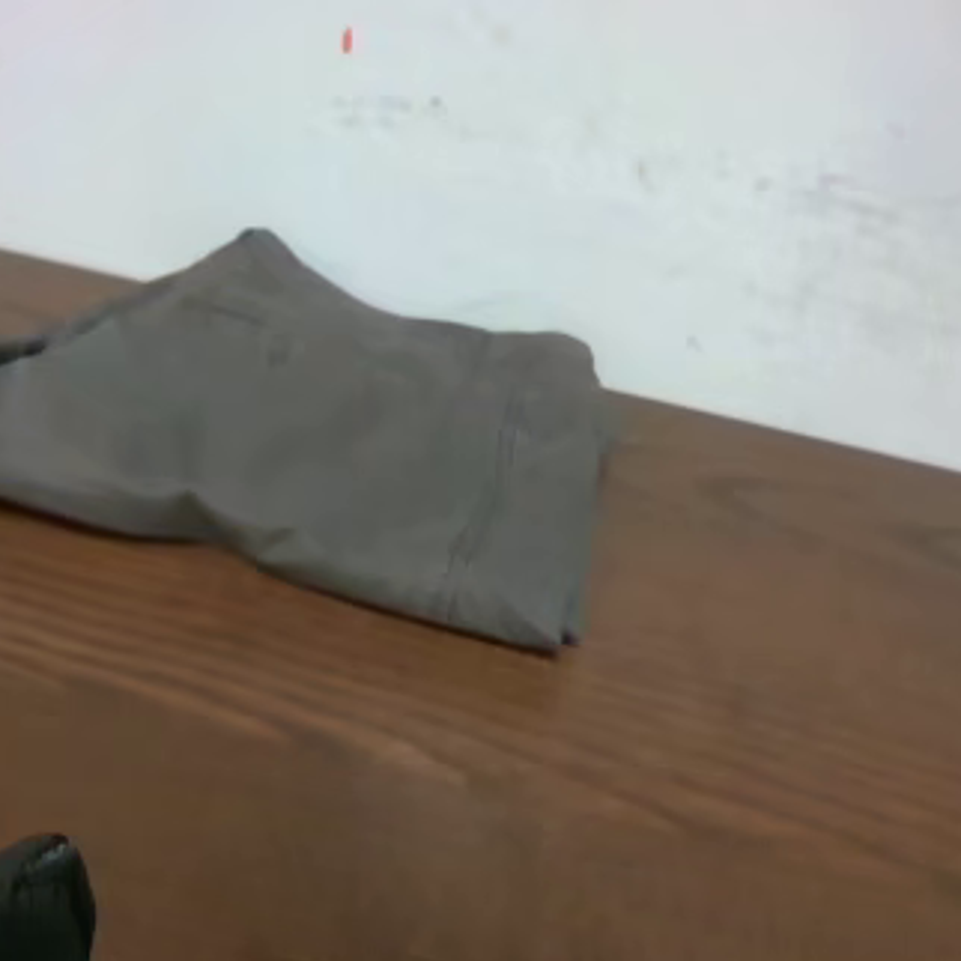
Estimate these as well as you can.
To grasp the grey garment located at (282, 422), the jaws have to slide left.
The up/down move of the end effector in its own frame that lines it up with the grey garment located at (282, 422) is 6 cm down.
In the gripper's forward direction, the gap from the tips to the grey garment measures 32 cm.
